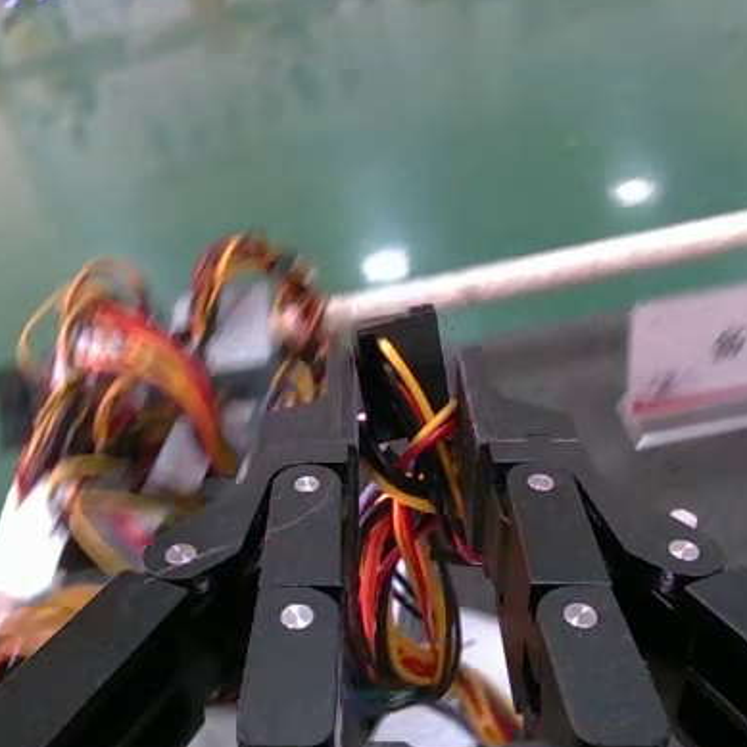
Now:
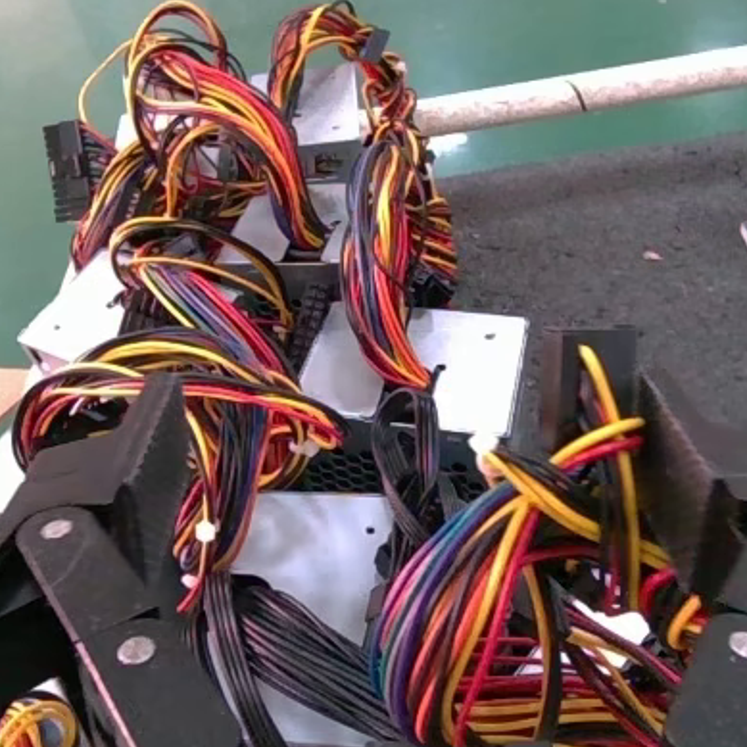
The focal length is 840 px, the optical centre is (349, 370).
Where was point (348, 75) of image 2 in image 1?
[261, 295]
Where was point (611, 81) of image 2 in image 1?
[497, 277]
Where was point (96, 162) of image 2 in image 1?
[35, 399]
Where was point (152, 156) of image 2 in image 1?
[83, 399]
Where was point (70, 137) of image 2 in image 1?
[11, 381]
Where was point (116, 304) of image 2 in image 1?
[54, 533]
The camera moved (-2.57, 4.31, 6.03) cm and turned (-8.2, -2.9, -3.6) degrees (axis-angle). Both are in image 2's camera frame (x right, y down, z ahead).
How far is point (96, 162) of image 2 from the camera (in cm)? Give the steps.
Same point in image 1: (35, 399)
Lens distortion: small
Without the rotation = (35, 399) rotated by (8.2, 2.9, 3.6) degrees = (83, 261)
Shift in y = 261 − 162 = 99 px
Pixels from centre = 261 − 370 = -109 px
Depth = (focal length × move down − pixels from centre × move ahead) / shift = (840 × 4.31 − (-109) × 6.03) / 99 = (3620.4 − (-657.27)) / 99 = 4277.67 / 99 = 43.2 cm
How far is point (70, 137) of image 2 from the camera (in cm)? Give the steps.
Same point in image 1: (11, 381)
Lens distortion: small
Without the rotation = (11, 381) rotated by (8.2, 2.9, 3.6) degrees = (60, 241)
Shift in y = 241 − 137 = 104 px
Pixels from centre = 241 − 370 = -129 px
Depth = (focal length × move down − pixels from centre × move ahead) / shift = (840 × 4.31 − (-129) × 6.03) / 104 = (3620.4 − (-777.87)) / 104 = 4398.27 / 104 = 42.3 cm
